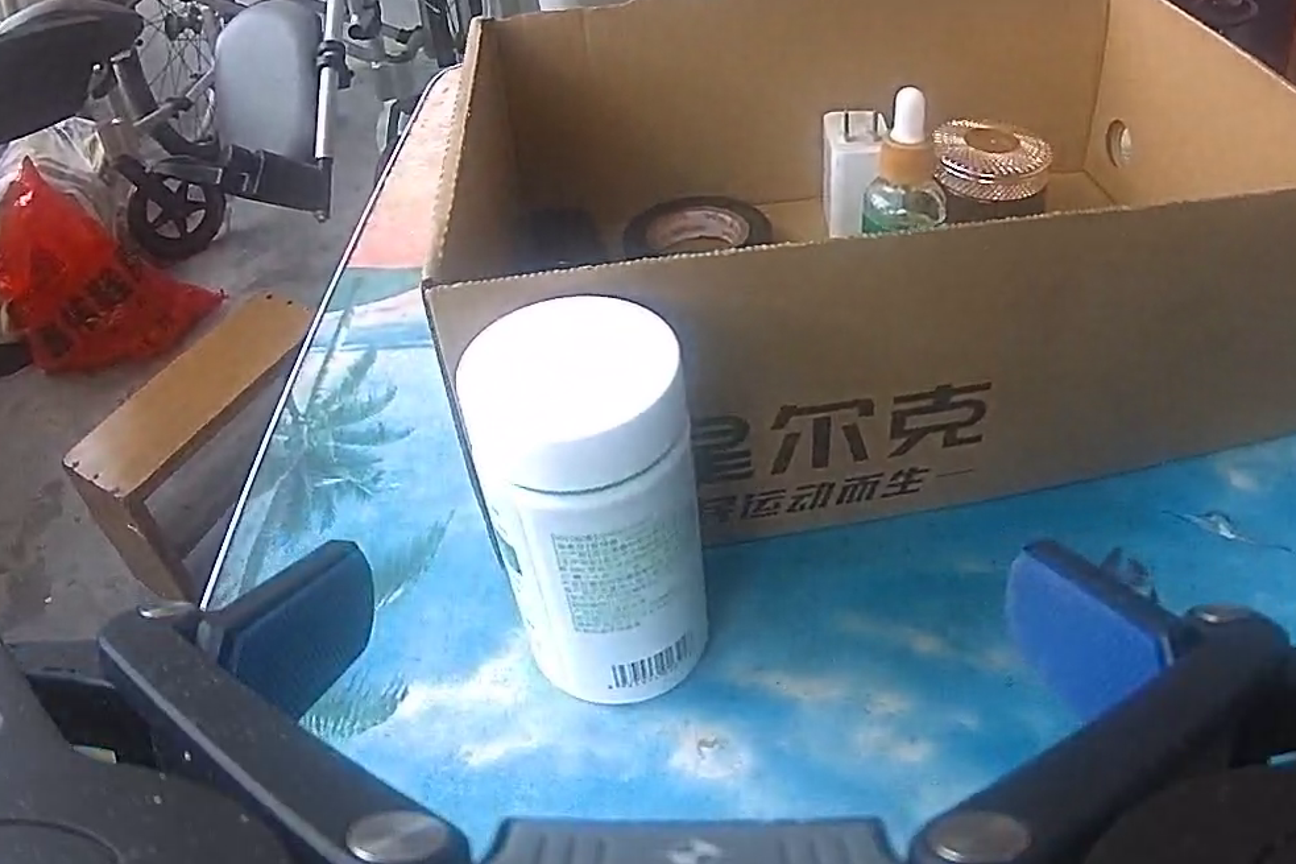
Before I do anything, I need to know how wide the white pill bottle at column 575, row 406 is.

~50 millimetres

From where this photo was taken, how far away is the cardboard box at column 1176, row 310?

~285 millimetres

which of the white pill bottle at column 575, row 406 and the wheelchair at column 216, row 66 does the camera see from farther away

the wheelchair

